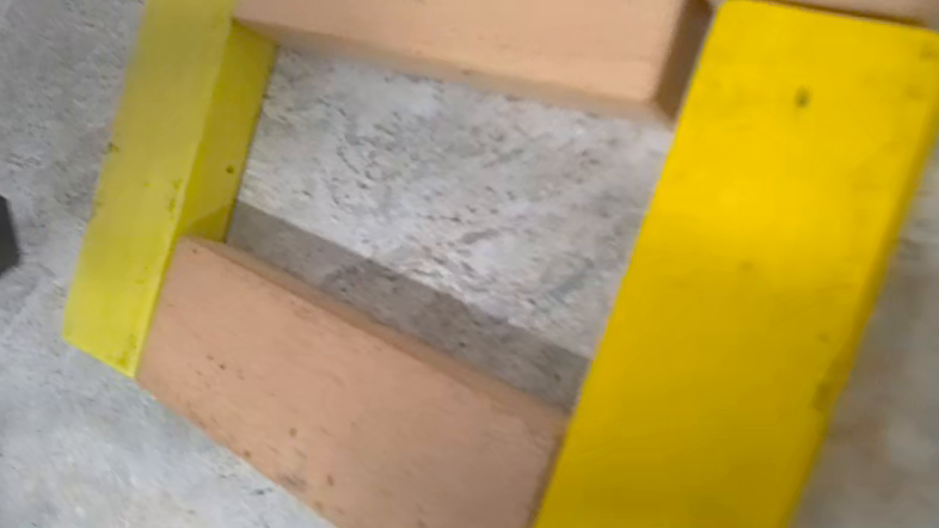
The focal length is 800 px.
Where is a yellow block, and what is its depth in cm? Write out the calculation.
Position in the image: (814, 104)
Endpoints: (606, 329), (831, 410)
Size in the image = sqrt((831 - 606)^2 + (410 - 329)^2) = 239 px
Real size: about 3.0 cm
Depth = focal length * real size / size in the image = 800 * 3.0 / 239 = 10.0 cm
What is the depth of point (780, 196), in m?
0.10
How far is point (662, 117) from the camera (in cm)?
11.9
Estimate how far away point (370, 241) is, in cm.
15.6
